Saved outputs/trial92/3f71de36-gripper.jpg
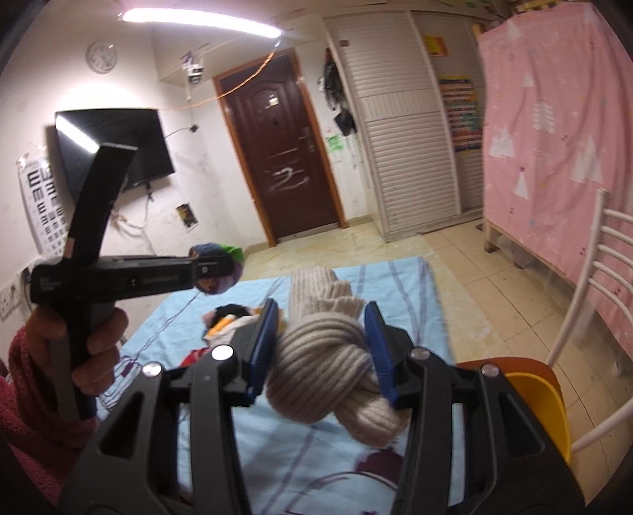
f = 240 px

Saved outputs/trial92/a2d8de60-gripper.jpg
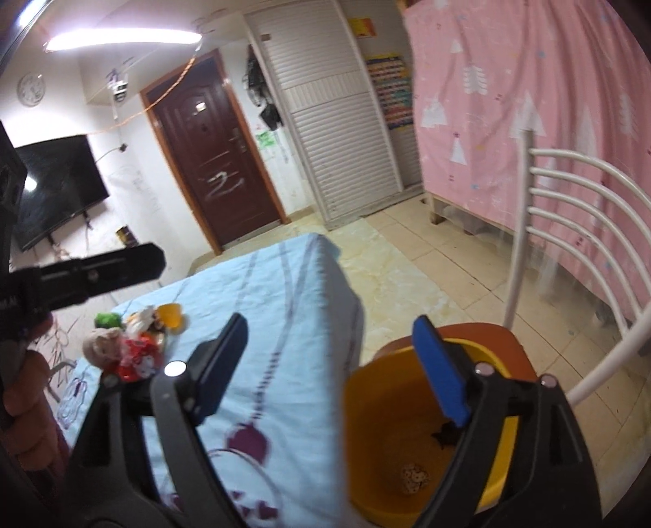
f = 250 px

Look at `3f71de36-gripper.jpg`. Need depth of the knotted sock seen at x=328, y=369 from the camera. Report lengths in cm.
9 centimeters
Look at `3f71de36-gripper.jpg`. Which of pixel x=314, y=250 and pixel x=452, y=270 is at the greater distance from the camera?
pixel x=314, y=250
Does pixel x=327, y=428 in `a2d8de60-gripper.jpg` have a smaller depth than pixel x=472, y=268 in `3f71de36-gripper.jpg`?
yes
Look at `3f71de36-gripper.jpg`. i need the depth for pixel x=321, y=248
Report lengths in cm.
233 centimeters
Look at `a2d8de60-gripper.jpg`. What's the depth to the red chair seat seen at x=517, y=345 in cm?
41 centimeters
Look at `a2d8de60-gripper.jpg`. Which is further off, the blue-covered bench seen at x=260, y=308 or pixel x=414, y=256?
pixel x=414, y=256
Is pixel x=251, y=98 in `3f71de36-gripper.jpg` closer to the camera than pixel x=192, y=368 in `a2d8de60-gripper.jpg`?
no
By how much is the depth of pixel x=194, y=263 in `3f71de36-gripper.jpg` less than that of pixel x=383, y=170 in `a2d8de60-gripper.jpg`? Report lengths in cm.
185 centimeters
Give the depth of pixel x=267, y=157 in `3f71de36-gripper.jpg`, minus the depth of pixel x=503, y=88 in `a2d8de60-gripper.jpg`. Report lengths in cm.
167 centimeters
